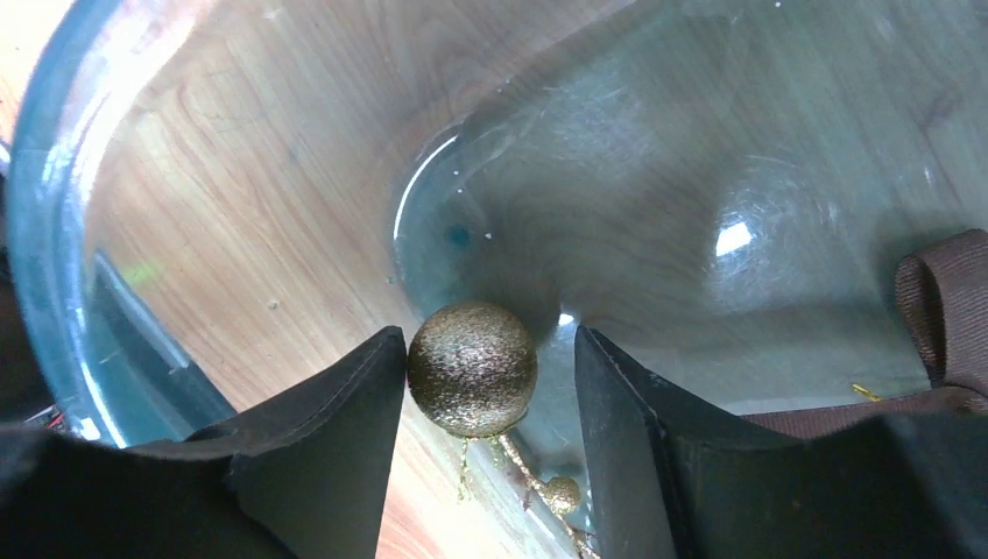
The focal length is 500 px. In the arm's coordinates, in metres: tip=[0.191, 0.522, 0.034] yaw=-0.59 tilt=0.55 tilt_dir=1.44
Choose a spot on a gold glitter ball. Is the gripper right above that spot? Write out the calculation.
Gold glitter ball: at (472, 367)
Going straight down, the gripper lands at: (468, 337)
Gap right in the image ≈ 0.006 m
Gap up in the image ≈ 0.002 m
Image right, in the arm's axes = (cos(yaw), sin(yaw)) = (cos(-0.59), sin(-0.59)) = (0.831, -0.556)
Image up, in the arm's axes = (-sin(yaw), cos(yaw)) = (0.556, 0.831)
Move = gap right × image right + gap up × image up = 0.006 × (0.831, -0.556) + 0.002 × (0.556, 0.831) = (0.006, -0.002) m
Goal = tip + move = (0.191, 0.522) + (0.006, -0.002) = (0.197, 0.520) m
Length of the move = √(0.006² + (-0.002)²) = 0.006 m
Lined up (within 0.02 m)? 0.006 < 0.02, so yes
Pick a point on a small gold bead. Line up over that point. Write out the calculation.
Small gold bead: at (563, 493)
Going straight down, the gripper lands at: (468, 337)
Gap right in the image ≈ 0.030 m
Gap up in the image ≈ -0.066 m
Image right, in the arm's axes = (cos(yaw), sin(yaw)) = (cos(-0.59), sin(-0.59)) = (0.831, -0.556)
Image up, in the arm's axes = (-sin(yaw), cos(yaw)) = (0.556, 0.831)
Move = gap right × image right + gap up × image up = 0.030 × (0.831, -0.556) + (-0.066) × (0.556, 0.831) = (-0.012, -0.072) m
Goal = tip + move = (0.191, 0.522) + (-0.012, -0.072) = (0.179, 0.450) m
Length of the move = √((-0.012)² + (-0.072)²) = 0.073 m
Lined up to begin with (within 0.02 m)? 0.073 ≥ 0.02, so no
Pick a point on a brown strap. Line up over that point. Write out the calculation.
Brown strap: at (944, 316)
Going straight down, the gripper lands at: (468, 337)
Gap right in the image ≈ 0.115 m
Gap up in the image ≈ 0.020 m
Image right, in the arm's axes = (cos(yaw), sin(yaw)) = (cos(-0.59), sin(-0.59)) = (0.831, -0.556)
Image up, in the arm's axes = (-sin(yaw), cos(yaw)) = (0.556, 0.831)
Move = gap right × image right + gap up × image up = 0.115 × (0.831, -0.556) + 0.020 × (0.556, 0.831) = (0.107, -0.047) m
Goal = tip + move = (0.191, 0.522) + (0.107, -0.047) = (0.298, 0.475) m
Length of the move = √(0.107² + (-0.047)²) = 0.117 m
Lined up to begin with (within 0.02 m)? 0.117 ≥ 0.02, so no
